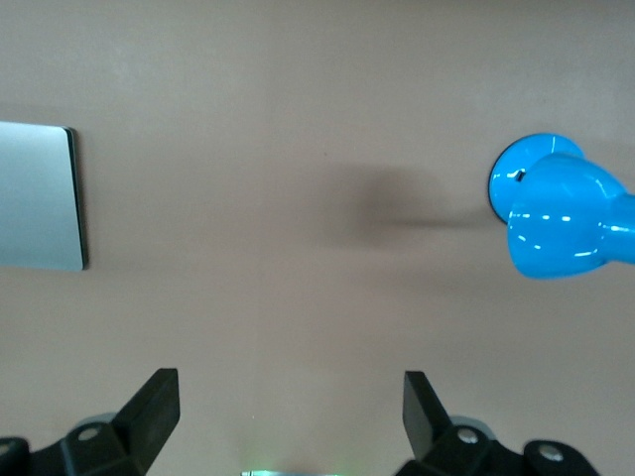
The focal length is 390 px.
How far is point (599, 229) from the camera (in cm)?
30.0
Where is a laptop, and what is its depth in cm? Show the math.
Location: (40, 196)
Edges: (42, 125), (42, 268)
Span in pixels = 268 - 125 = 143 px
Actual span ≈ 21.1 cm
Distance = focal length × actual span / span in pixels = 390 × 21.1 / 143 = 57.5 cm
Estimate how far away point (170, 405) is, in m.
0.144
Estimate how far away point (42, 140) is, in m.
0.525
